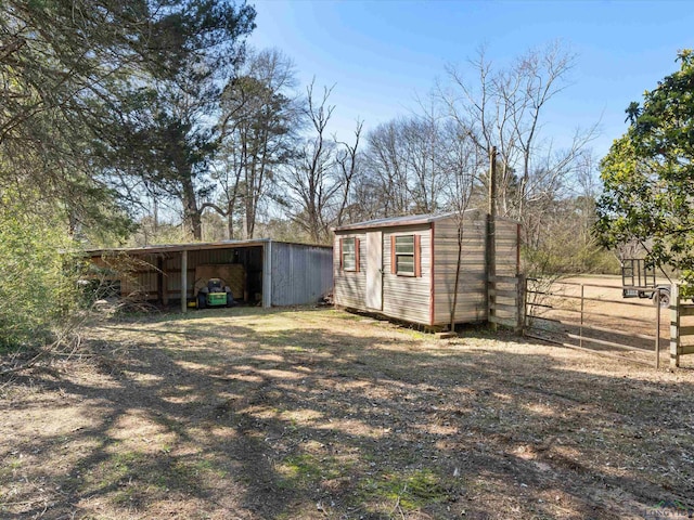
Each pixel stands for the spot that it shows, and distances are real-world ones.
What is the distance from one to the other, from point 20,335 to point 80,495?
506 centimetres

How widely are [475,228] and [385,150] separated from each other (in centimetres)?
1801

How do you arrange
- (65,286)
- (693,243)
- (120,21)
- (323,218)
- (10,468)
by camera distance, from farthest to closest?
(323,218), (65,286), (693,243), (120,21), (10,468)

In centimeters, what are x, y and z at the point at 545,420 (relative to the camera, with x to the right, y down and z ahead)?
(197, 160, 409)

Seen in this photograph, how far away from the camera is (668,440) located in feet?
12.0

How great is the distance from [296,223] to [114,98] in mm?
18537

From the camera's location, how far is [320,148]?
2362 cm

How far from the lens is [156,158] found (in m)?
6.00

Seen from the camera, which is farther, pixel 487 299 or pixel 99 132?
pixel 487 299

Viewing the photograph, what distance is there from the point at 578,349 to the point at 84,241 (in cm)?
991

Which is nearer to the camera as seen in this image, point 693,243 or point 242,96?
point 693,243

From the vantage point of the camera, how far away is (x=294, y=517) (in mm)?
2516

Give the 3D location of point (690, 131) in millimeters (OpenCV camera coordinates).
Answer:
(4286, -1605, 5145)

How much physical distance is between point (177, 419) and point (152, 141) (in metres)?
3.91

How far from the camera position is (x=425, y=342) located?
26.6 feet

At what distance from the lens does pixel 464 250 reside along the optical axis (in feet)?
28.9

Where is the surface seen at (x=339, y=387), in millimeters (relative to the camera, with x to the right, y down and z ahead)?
(-89, 1618, 5230)

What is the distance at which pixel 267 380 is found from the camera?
5.53 meters

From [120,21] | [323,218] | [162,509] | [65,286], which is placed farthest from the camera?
[323,218]

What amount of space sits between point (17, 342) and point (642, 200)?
33.0 feet

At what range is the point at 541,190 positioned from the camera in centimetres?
1443

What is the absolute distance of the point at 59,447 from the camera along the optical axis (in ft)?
11.6

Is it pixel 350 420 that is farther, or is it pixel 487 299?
pixel 487 299
